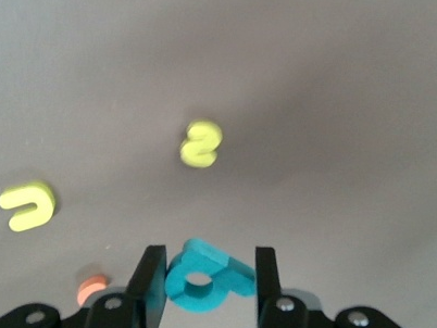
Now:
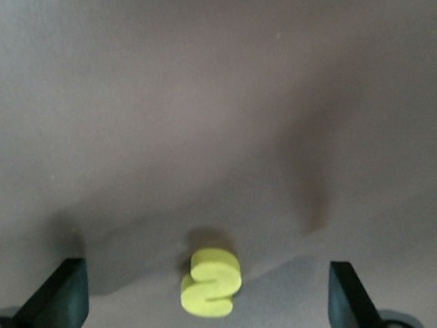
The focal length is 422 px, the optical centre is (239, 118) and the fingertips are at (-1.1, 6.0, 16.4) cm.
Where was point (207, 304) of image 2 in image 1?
[197, 156]
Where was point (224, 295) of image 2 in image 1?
[208, 150]
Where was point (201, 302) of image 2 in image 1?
[194, 155]
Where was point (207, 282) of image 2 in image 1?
[197, 140]
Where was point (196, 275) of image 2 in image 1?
[190, 134]
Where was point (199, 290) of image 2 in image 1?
[192, 146]
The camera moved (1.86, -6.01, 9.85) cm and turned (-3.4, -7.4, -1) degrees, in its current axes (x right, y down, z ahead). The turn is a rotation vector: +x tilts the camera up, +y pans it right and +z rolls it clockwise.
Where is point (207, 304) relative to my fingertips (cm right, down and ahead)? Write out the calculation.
In image 1: (197, 156)
Lens distortion: small
Without the rotation = (197, 156) rotated by (3.4, 7.4, 1) degrees = (251, 130)
Parallax in y = 130 - 304 = -174 px
Pixels from centre = 130 - 118 = 12 px
Depth = (focal length * move down - pixels from centre * move ahead) / parallax = (422 * (-6.01) - 12 * 9.85) / (-174) = (-2536.22 - 118.2) / (-174) = -2654.42 / (-174) = 15.3 cm
Right of the camera = (x - centre x) * depth / focal length = (207 - 239) * 15.3 / 422 = -1.2 cm
Down from the camera = (y - centre y) * depth / focal length = (304 - 118) * 15.3 / 422 = 6.7 cm
From the fingertips = (right, down, depth) - fingertips = (-1.2, 6.7, 15.3) - (-1.1, 6.0, 16.4) = (-0.1, 0.7, -1.1) cm
Is that point where the fingertips would close? yes
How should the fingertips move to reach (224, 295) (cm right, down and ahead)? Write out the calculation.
In image 1: (208, 150)
Lens distortion: small
Without the rotation = (208, 150) rotated by (3.4, 7.4, 1) degrees = (262, 125)
Parallax in y = 125 - 295 = -170 px
Pixels from centre = 125 - 118 = 7 px
Depth = (focal length * move down - pixels from centre * move ahead) / parallax = (422 * (-6.01) - 7 * 9.85) / (-170) = (-2536.22 - 68.95) / (-170) = -2605.17 / (-170) = 15.3 cm
Right of the camera = (x - centre x) * depth / focal length = (224 - 239) * 15.3 / 422 = -0.5 cm
Down from the camera = (y - centre y) * depth / focal length = (295 - 118) * 15.3 / 422 = 6.4 cm
From the fingertips = (right, down, depth) - fingertips = (-0.5, 6.4, 15.3) - (-1.1, 6.0, 16.4) = (0.6, 0.4, -1.1) cm
Is that point where the fingertips would close? yes
